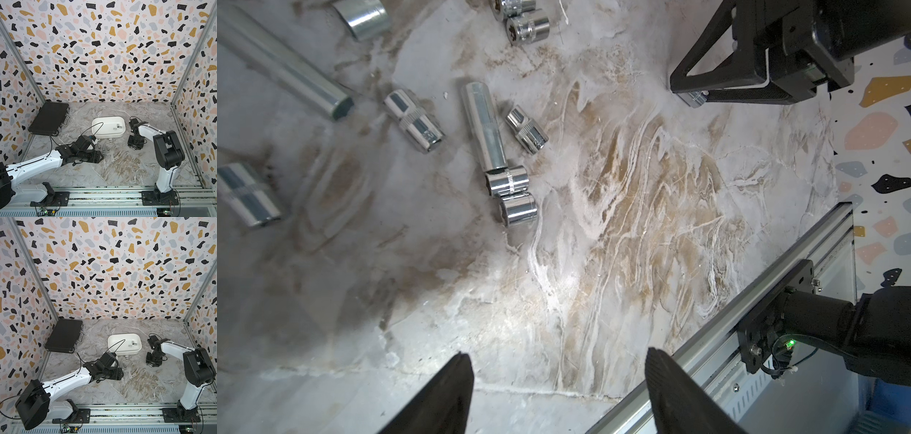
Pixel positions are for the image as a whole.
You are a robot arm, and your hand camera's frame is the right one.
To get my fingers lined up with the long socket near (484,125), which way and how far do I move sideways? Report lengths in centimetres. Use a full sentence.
In the left-right direction, the long socket near (484,125) is displaced from the claw by 4.5 centimetres left.
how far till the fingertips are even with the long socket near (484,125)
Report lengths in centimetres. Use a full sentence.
Measured along the approach axis, the fingertips are short of the long socket near (484,125) by 9.3 centimetres.
